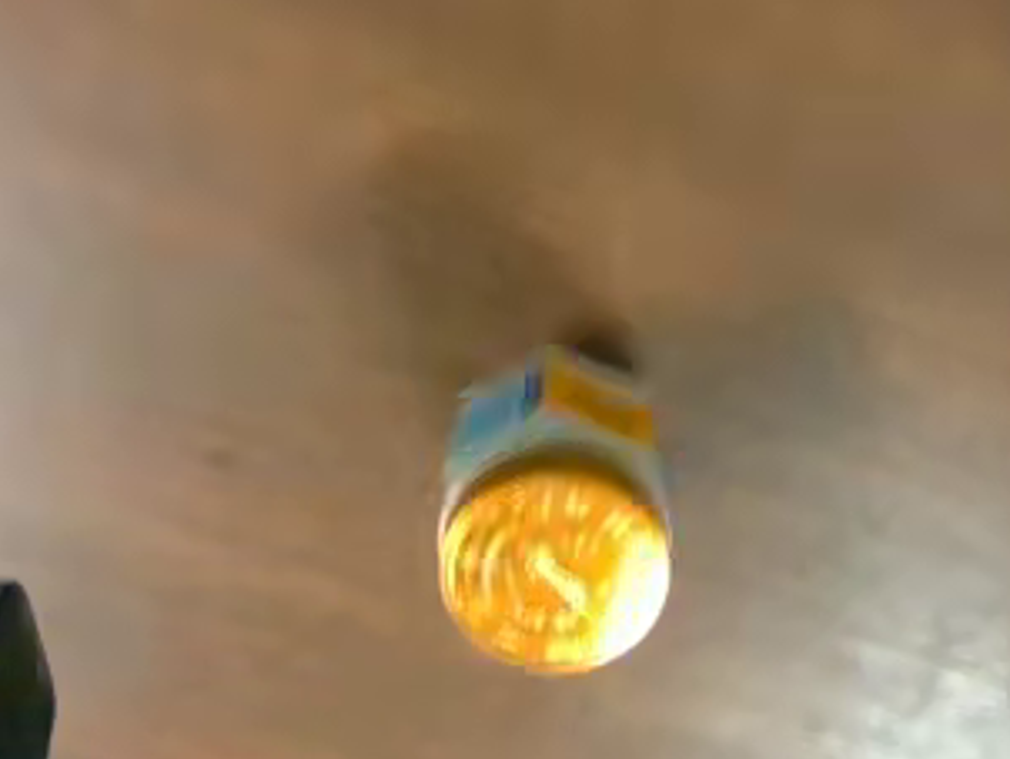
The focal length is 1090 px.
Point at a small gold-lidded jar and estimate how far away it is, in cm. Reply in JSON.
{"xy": [553, 553], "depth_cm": 19.0}
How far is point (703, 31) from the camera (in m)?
0.217
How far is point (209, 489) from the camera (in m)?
0.245
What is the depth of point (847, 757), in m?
0.265
